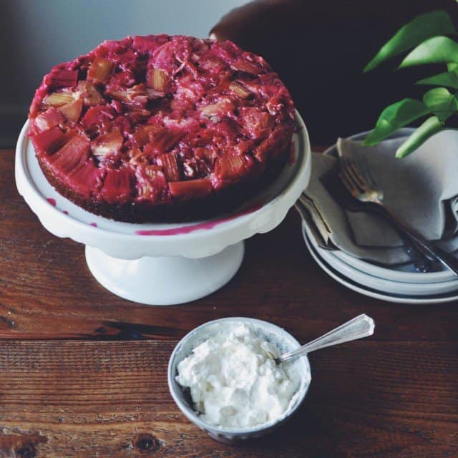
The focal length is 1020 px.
depth of the cake stand base
(Unit: cm)
100.9

How far is the ceramic bowl at (214, 330) from where the picture was taken? (Unit: cm)
90.8

what is distance of the white cake stand to the camera
(Unit: cm)
89.2

